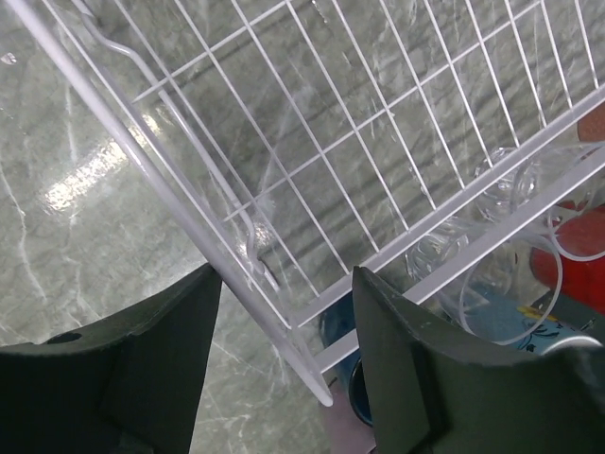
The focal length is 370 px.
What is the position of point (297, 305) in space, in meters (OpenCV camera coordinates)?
(-0.003, 0.064, 0.312)

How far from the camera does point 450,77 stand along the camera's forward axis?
0.962 feet

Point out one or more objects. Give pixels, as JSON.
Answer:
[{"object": "rim wire", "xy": [189, 224]}]

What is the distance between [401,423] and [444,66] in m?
0.285

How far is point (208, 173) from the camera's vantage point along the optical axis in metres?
0.266

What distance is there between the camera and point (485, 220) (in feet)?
1.108

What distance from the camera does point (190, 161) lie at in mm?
261

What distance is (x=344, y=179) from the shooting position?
293 mm

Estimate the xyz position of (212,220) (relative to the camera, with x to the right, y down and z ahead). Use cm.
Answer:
(-6.4, -0.6, 26.5)

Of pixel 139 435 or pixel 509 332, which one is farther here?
pixel 509 332

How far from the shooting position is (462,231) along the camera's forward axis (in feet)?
1.098

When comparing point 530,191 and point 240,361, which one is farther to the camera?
point 530,191

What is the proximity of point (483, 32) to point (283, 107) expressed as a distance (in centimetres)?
17.3

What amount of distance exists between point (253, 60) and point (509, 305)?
0.273 m

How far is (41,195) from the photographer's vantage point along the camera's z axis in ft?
0.798

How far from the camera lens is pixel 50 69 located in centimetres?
22.6

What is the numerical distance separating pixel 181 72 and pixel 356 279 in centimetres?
19.1

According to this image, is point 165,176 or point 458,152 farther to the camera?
point 458,152
